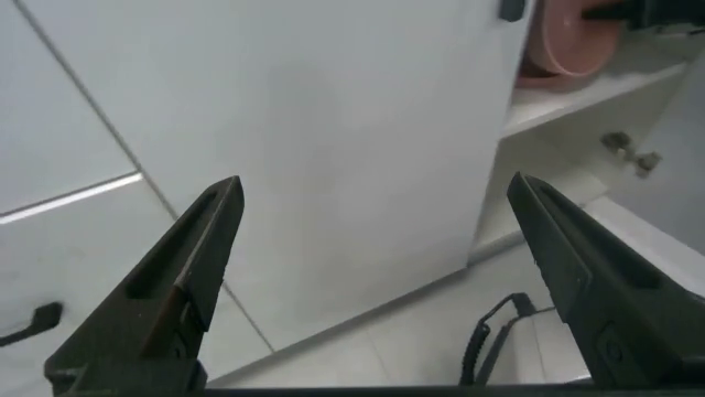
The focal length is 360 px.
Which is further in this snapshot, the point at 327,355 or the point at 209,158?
the point at 327,355

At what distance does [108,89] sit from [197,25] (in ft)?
0.235

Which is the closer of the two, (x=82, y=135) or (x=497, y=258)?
(x=82, y=135)

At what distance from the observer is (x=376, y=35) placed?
0.921 feet

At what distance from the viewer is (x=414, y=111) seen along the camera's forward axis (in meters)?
0.353

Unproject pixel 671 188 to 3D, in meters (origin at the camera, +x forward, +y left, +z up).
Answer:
(0.645, -0.575, 0.027)

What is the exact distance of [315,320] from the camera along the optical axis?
1.908ft

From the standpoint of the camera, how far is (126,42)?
0.712 ft

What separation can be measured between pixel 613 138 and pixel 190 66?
2.518 feet

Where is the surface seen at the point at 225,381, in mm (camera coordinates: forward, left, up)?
(676, 243, -337)

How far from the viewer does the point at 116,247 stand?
1.036 feet

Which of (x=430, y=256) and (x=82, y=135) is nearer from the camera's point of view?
(x=82, y=135)

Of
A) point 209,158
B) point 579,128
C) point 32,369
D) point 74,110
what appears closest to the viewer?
point 74,110

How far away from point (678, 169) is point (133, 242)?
2.711ft

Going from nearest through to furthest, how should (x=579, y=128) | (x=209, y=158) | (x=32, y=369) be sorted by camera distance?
(x=209, y=158) < (x=32, y=369) < (x=579, y=128)

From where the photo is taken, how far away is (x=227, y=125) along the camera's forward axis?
0.281 meters

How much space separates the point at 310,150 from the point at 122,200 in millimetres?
159

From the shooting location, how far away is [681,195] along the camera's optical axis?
2.093 ft

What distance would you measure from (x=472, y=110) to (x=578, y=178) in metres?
0.529

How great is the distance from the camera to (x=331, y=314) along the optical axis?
1.931 ft

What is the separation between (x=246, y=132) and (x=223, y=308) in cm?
25.6

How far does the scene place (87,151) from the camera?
0.252m

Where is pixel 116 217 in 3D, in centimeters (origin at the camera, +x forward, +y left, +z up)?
(29.5, 19.7, -1.2)
